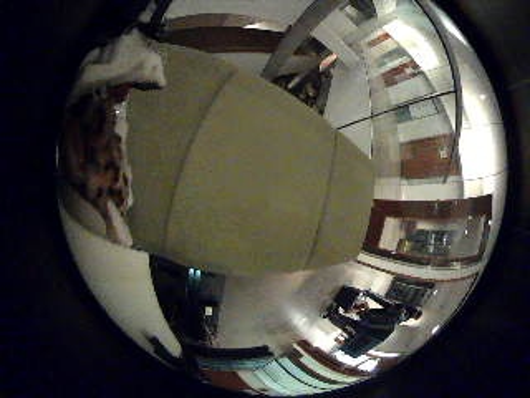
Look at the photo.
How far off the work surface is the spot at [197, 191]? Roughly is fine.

0 cm

